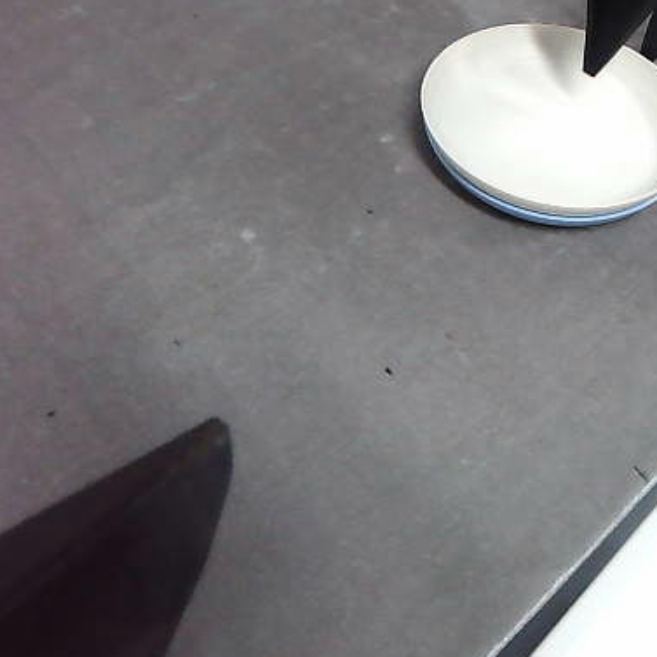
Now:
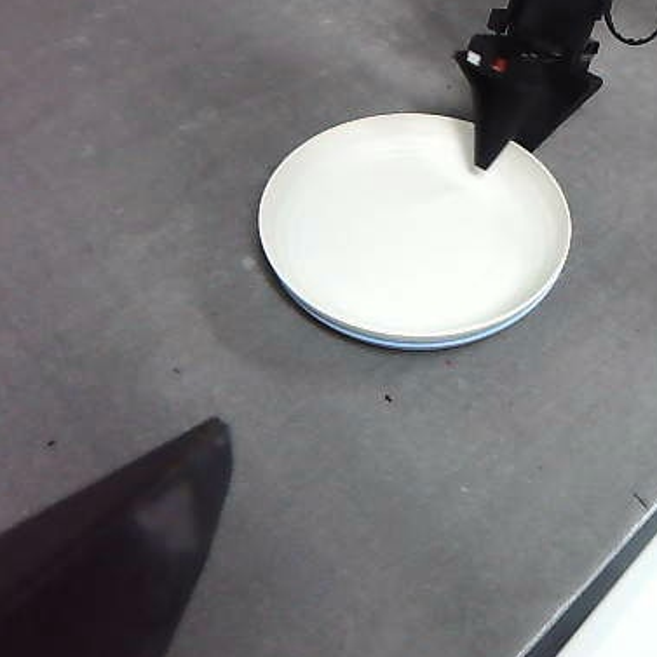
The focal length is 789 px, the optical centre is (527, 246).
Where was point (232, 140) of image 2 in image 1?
[231, 112]
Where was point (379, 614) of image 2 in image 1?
[379, 583]
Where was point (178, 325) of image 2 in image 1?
[178, 297]
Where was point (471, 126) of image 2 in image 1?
moved
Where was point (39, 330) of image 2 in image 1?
[38, 301]
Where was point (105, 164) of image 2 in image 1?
[103, 136]
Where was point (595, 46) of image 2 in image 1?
moved
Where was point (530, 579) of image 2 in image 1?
[530, 550]
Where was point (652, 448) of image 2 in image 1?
[652, 422]
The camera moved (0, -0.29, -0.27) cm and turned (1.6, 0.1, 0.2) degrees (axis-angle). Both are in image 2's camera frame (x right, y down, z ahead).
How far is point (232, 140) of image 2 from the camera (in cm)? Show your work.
Match in image 1: (231, 112)
Lens distortion: small
Without the rotation = (231, 112) rotated by (-1.6, -0.1, -0.2) degrees = (230, 136)
Shift in y = 136 - 140 = -4 px, too small to triangulate
Depth ≈ 58.5 cm
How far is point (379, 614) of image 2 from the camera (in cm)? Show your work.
Match in image 1: (379, 583)
Lens distortion: small
Without the rotation = (379, 583) rotated by (-1.6, -0.1, -0.2) degrees = (377, 610)
Shift in y = 610 - 614 = -4 px, too small to triangulate
Depth ≈ 40.4 cm
